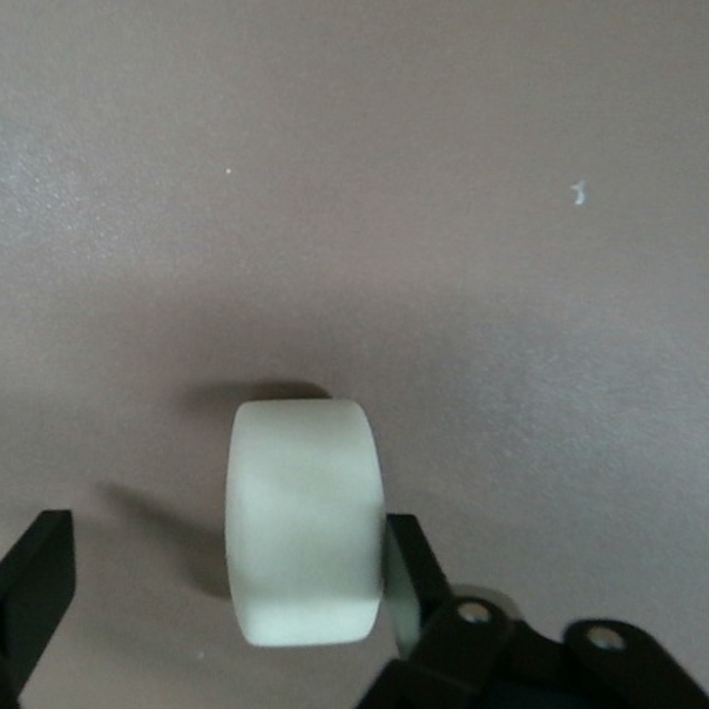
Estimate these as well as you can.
the bun sideways distance from gripper (centimeters; positive means right):
2
